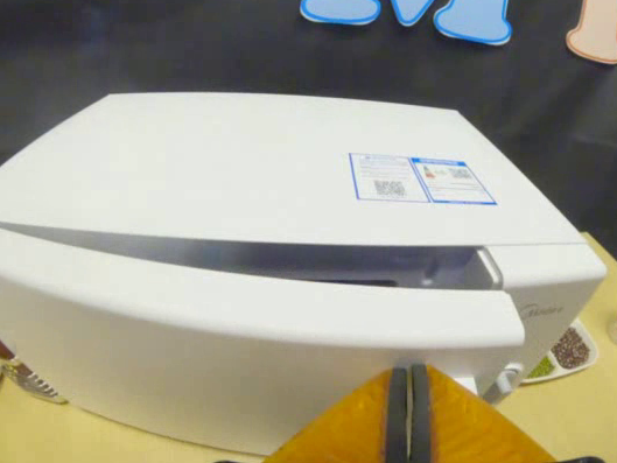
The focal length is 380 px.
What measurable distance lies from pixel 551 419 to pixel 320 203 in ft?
1.233

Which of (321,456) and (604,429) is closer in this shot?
(321,456)

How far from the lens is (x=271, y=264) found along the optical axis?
7.29 inches

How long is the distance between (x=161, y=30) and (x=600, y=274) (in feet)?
1.983

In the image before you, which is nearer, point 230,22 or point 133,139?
point 133,139

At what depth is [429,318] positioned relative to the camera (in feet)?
0.435

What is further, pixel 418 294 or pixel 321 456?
pixel 418 294

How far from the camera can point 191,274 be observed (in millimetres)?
147

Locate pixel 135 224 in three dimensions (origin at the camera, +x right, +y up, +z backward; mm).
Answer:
(-91, 3, -181)

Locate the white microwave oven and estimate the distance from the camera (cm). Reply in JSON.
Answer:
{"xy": [210, 165], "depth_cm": 23.6}

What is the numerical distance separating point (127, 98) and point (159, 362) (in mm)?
339

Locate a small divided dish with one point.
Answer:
[560, 351]

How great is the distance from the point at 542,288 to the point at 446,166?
129 millimetres

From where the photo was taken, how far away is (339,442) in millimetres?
90

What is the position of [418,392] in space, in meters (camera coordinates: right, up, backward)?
(0.034, -0.064, -0.114)

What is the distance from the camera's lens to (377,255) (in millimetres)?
182

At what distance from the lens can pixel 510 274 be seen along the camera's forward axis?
16.1 cm

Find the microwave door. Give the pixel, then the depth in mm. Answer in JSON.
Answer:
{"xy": [223, 338], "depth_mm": 135}

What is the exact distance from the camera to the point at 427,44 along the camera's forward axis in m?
0.511

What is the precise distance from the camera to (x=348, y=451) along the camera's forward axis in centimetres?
8.5
